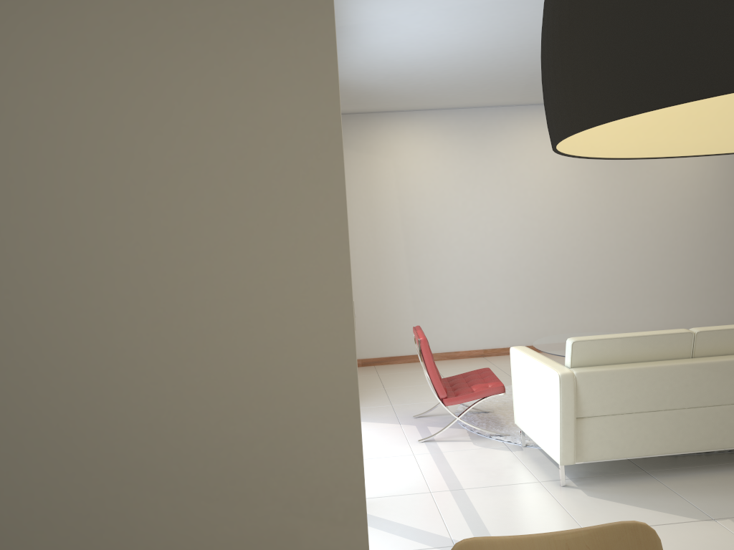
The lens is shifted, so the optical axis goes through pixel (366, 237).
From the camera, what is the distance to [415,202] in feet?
26.4

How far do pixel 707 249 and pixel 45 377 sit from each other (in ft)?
27.4

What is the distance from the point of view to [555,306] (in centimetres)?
817

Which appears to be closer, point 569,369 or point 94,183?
point 94,183

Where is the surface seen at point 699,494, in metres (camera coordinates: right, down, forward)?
(1.94, 1.50, 3.69)

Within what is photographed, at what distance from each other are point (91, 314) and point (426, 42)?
393cm

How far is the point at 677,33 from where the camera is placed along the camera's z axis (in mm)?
483

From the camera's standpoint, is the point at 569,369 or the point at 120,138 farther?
the point at 569,369

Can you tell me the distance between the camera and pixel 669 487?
12.5ft

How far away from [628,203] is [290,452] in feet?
23.7

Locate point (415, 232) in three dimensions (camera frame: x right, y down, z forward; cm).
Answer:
(61, -7, 804)

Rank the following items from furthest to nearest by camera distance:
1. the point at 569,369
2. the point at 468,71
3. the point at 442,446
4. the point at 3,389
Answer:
the point at 468,71, the point at 442,446, the point at 569,369, the point at 3,389

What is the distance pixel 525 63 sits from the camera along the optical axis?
6.11 m

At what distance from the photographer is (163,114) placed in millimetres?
2099

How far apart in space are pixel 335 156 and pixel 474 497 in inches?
104

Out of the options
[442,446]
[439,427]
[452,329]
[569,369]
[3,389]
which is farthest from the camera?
[452,329]

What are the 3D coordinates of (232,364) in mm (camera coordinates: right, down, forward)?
(-448, 424, 2113)

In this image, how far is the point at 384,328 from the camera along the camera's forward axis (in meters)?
8.00

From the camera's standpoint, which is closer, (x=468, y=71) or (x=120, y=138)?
(x=120, y=138)

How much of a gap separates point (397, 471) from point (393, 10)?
3202 millimetres

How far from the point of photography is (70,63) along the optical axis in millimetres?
2078

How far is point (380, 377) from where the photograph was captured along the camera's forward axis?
23.9 ft

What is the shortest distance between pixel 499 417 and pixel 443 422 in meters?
0.49
